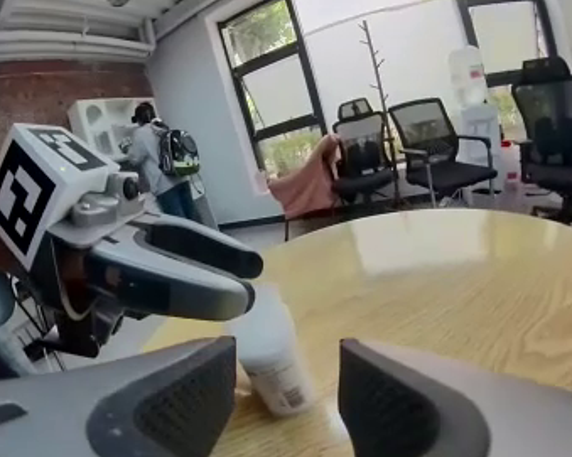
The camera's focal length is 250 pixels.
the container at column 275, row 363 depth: 15 cm.
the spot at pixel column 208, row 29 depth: 247 cm.
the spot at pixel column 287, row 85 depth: 274 cm.
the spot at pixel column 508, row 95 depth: 195 cm.
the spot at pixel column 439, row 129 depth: 173 cm.
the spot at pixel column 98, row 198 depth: 14 cm.
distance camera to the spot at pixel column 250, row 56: 274 cm.
